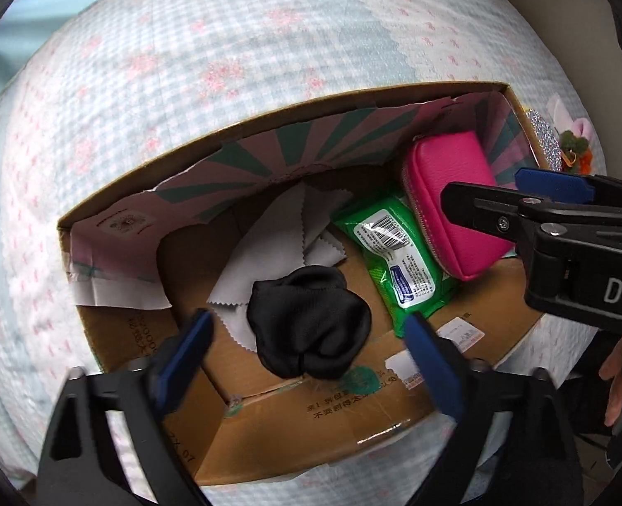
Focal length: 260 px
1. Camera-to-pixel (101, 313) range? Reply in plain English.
The depth is 10.1 cm.
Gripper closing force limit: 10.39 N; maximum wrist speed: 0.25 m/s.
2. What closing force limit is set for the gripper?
The gripper's closing force limit is 10.39 N.
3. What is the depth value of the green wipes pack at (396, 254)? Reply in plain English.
It's about 17.2 cm away.
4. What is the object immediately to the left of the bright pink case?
It is a green plastic packet with a white barcode label.
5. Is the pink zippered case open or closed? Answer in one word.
Closed
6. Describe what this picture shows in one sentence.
Black gripper arms with blue tips surround a cardboard box holding grey cloth, a black scrunchie-like fabric item, a green packet and a pink zippered case, on patterned fabric.
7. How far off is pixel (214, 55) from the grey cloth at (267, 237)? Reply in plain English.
It's about 19.8 cm.
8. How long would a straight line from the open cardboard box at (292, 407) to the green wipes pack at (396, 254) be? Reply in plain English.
Estimated: 12.9 cm.
